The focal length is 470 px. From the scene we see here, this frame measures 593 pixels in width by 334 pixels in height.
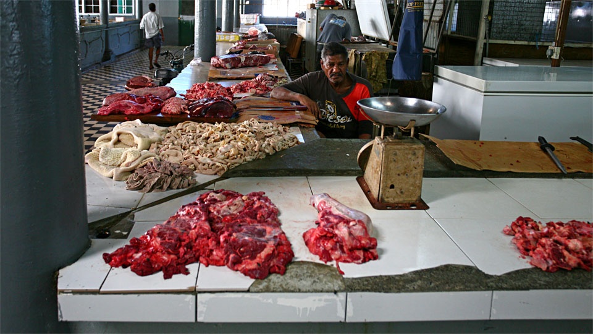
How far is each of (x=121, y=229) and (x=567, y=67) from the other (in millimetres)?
4282

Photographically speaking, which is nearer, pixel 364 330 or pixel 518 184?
pixel 364 330

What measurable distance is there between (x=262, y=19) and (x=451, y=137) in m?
18.3

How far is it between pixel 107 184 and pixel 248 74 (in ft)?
13.2

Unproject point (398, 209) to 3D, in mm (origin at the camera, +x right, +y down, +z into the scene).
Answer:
(536, 225, 2443)

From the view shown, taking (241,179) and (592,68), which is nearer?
(241,179)

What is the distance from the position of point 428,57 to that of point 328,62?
417 centimetres

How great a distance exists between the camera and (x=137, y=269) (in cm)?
183

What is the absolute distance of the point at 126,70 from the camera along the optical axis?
12.9m

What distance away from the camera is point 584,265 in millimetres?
1954

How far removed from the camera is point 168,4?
1917 centimetres

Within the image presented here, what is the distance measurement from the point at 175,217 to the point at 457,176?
5.91 ft

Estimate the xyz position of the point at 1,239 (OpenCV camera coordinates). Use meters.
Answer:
(-1.07, 0.26, 1.69)

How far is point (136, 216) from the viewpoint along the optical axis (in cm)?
232

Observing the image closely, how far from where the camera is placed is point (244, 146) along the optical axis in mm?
3084

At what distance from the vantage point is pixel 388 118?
2236 mm

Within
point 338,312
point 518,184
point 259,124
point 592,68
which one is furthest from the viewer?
point 592,68

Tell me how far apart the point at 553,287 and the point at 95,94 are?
918 centimetres

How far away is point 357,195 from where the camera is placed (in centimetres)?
262

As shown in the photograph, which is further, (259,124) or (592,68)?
(592,68)

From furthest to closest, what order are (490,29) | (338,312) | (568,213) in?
(490,29)
(568,213)
(338,312)

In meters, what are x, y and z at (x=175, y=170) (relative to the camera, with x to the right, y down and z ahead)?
(-0.71, 0.02, 2.72)

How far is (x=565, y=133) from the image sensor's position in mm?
3688
